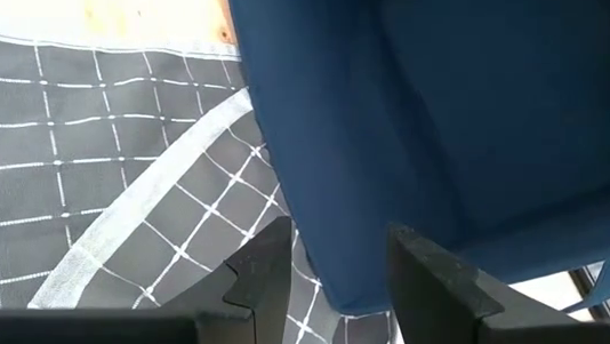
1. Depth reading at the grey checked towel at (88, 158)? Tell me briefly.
Approximately 9.4 inches.
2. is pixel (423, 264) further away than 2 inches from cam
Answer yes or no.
Yes
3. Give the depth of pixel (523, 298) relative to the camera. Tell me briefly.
Its depth is about 2.5 inches.
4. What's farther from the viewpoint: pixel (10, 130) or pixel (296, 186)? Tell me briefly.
Pixel (296, 186) sits farther back.
